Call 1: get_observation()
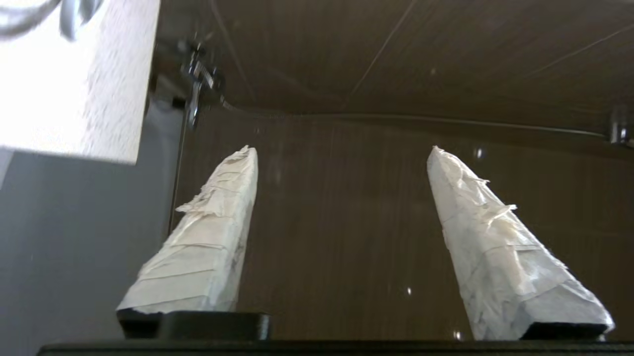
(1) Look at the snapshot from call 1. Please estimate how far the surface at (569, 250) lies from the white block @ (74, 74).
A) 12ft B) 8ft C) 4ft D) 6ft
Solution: D) 6ft
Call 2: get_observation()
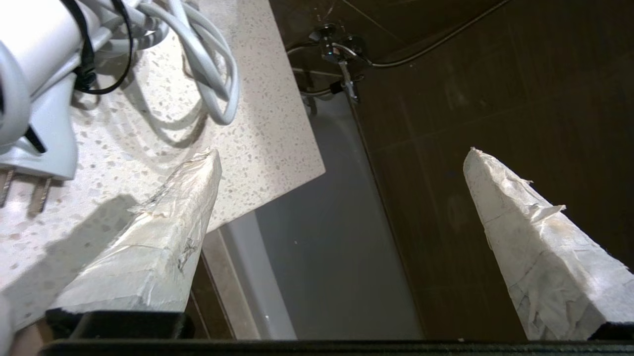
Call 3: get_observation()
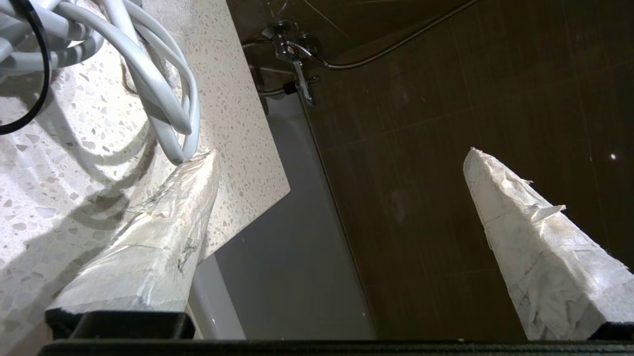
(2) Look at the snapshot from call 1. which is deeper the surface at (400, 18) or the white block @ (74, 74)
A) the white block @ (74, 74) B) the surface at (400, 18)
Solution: B) the surface at (400, 18)
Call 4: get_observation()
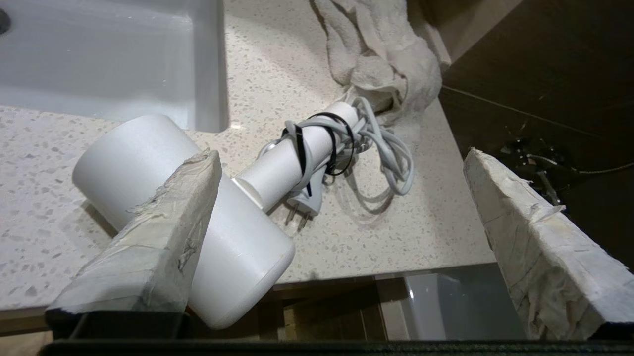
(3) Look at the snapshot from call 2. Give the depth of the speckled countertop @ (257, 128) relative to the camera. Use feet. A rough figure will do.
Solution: 1ft
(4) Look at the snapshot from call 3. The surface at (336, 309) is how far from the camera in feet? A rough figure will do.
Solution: 4ft
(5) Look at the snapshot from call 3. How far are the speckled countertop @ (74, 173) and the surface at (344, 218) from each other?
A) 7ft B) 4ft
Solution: B) 4ft
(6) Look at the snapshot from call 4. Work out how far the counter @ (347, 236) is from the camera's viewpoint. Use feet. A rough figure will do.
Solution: 1ft
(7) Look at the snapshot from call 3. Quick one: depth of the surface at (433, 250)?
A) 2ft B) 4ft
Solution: B) 4ft
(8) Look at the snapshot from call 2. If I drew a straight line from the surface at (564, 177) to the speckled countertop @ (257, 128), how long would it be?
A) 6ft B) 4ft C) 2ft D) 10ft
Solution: B) 4ft
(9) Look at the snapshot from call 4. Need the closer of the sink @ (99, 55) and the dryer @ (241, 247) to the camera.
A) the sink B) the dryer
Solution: B) the dryer
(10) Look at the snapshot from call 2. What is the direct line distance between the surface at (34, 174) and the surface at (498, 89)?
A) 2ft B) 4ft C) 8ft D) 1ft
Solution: B) 4ft
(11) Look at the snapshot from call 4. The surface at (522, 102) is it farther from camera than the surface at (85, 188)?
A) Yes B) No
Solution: A) Yes
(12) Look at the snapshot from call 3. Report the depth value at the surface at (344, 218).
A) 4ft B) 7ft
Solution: A) 4ft
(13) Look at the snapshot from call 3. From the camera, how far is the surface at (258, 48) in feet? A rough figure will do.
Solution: 2ft
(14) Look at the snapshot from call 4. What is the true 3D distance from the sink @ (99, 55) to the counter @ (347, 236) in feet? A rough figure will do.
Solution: 1ft
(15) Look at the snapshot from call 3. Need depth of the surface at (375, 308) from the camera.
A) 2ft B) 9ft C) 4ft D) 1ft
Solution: C) 4ft
